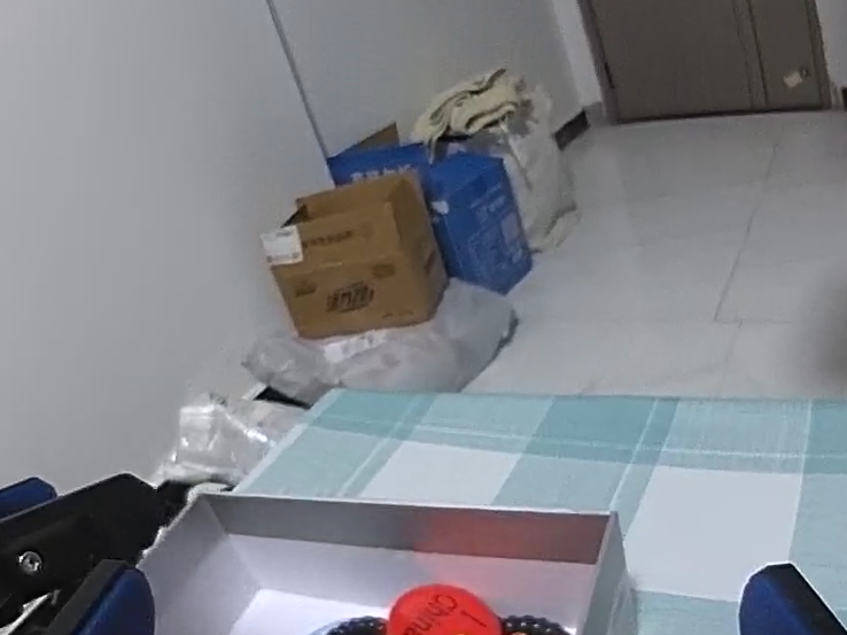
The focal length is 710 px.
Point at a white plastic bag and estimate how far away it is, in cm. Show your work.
Location: (442, 351)
Edges: (275, 389), (515, 318)
Span in pixels = √((515 − 275)² + (389 − 318)²) = 250 px
Physical span ≈ 45.6 cm
Distance = focal length × physical span ÷ span in pixels = 710 × 45.6 ÷ 250 = 129.5 cm
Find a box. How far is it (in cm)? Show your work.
Location: (352, 258)
Edges: (277, 284), (434, 239)
Span in pixels = √((434 − 277)² + (284 − 239)²) = 163 px
Physical span ≈ 28.8 cm
Distance = focal length × physical span ÷ span in pixels = 710 × 28.8 ÷ 163 = 125.4 cm
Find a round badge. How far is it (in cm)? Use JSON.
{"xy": [442, 632], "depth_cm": 24.0}
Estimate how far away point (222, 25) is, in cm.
116.1
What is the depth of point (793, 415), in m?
0.314
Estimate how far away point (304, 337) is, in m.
1.272
